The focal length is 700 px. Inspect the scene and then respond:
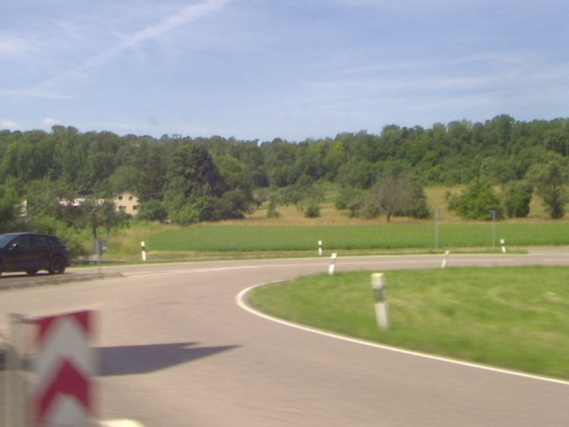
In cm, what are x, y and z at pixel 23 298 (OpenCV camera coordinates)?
(-668, 207, 1719)

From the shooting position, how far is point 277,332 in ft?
39.9

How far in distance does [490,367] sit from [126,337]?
215 inches

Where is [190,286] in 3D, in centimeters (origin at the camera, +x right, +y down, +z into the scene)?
(-315, 231, 2289)

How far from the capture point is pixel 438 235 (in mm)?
79186

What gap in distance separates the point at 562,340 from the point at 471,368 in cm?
451

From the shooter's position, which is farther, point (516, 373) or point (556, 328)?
point (556, 328)

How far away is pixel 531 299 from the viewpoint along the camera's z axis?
21458mm

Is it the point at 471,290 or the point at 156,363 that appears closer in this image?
the point at 156,363

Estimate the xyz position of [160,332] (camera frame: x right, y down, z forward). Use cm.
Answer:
(-213, 196, 1172)

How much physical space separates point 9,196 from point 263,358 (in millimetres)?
38693

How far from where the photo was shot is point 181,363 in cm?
879

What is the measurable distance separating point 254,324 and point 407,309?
6000 mm

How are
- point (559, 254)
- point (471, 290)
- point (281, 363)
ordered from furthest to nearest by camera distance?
point (559, 254), point (471, 290), point (281, 363)

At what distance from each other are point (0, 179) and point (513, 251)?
35.7 m

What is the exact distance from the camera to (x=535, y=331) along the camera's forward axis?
1379cm

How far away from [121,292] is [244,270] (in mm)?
12481

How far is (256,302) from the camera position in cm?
1770

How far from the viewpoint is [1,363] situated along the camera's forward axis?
24.7 feet

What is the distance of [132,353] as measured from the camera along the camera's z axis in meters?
9.41

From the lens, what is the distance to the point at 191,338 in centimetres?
1113

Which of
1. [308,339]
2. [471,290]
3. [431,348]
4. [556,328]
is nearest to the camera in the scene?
[431,348]

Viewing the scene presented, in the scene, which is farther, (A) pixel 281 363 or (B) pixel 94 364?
(A) pixel 281 363
